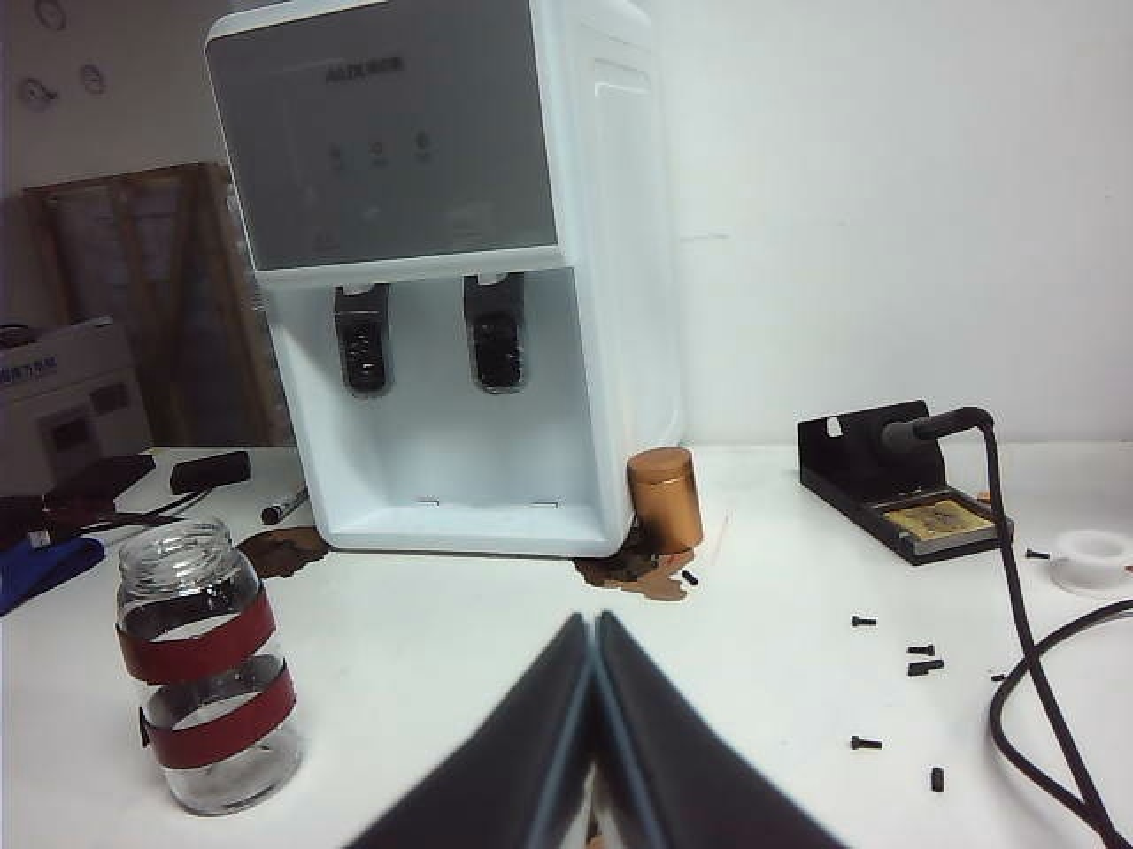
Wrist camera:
<question>Estimate depth: the bottle near (x=202, y=655). In metres, please. No need to be exact.</question>
<answer>roughly 0.35 m</answer>
<question>distance from the bottle near (x=202, y=655) to the tape roll near (x=1091, y=565), in metres? No need to be exact.</question>
<answer>roughly 0.48 m</answer>
<question>What's the biggest dimension of the bottle near (x=202, y=655), in metres? No need to be exact.</question>
<answer>roughly 0.14 m</answer>
